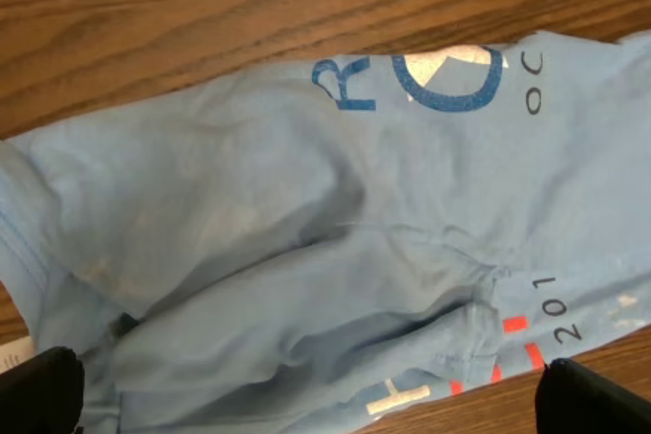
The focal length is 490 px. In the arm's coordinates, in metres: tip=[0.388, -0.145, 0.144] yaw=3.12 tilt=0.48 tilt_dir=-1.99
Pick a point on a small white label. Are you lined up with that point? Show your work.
Small white label: at (6, 351)
Where the gripper would land: (257, 273)
Offset right in the image ≈ -0.113 m
Offset up in the image ≈ -0.037 m
Image right, in the arm's axes = (cos(yaw), sin(yaw)) = (cos(3.12), sin(3.12)) = (-1.000, 0.022)
Image up, in the arm's axes = (-sin(yaw), cos(yaw)) = (-0.022, -1.000)
Move = offset right × image right + offset up × image up = -0.113 × (-1.000, 0.022) + (-0.037) × (-0.022, -1.000) = (0.114, 0.035) m
Target = tip + move = (0.388, -0.145) + (0.114, 0.035) = (0.502, -0.110) m
Length of the move = √(0.114² + 0.035²) = 0.119 m
Lined up (within 0.02 m)? 0.119 ≥ 0.02, so no
